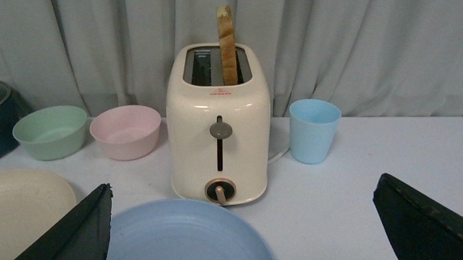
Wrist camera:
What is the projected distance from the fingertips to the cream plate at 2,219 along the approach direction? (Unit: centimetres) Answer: It's 21.7 cm.
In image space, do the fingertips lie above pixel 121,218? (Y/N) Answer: Y.
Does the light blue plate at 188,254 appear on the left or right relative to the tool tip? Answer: Left, no doubt.
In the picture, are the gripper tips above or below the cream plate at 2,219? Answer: In the picture, the gripper tips are above the cream plate at 2,219.
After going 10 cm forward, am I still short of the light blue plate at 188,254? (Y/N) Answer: Y
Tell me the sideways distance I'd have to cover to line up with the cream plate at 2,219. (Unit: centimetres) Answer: Estimate: 27.4 cm to the left.
